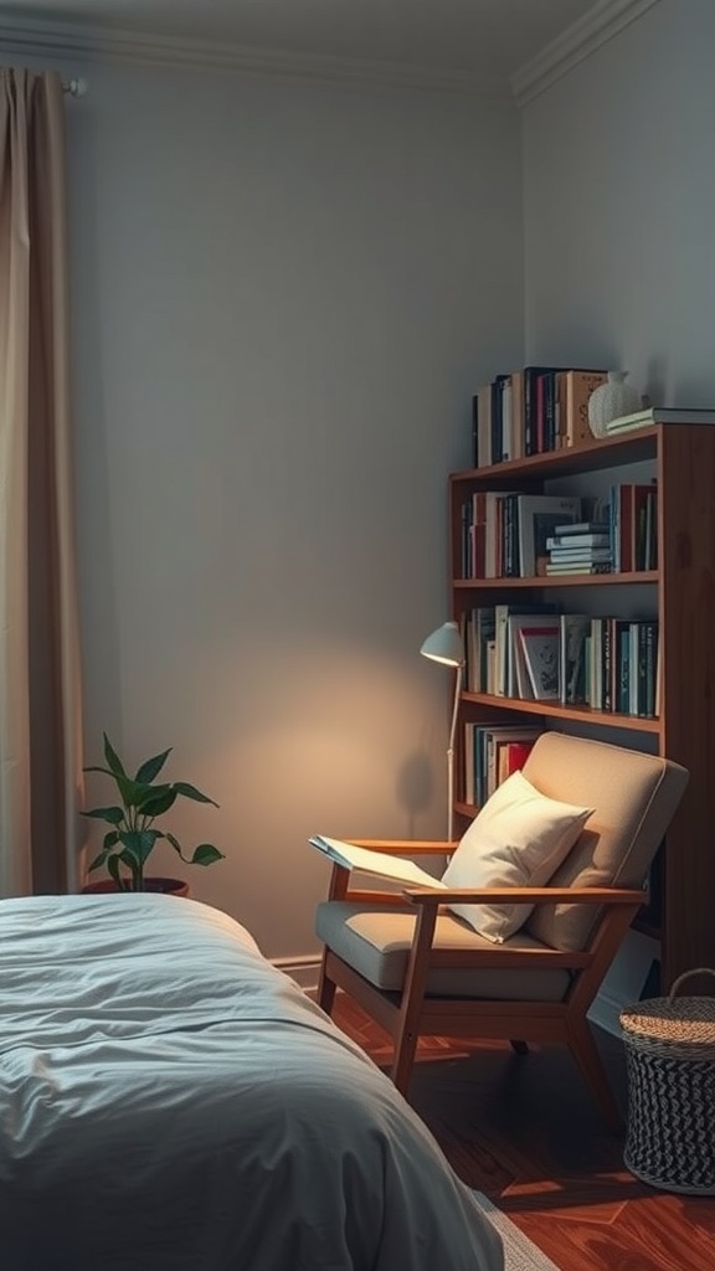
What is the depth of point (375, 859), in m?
3.430
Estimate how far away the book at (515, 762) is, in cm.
410.2
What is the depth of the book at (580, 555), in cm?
368.4
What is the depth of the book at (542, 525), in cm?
400.4
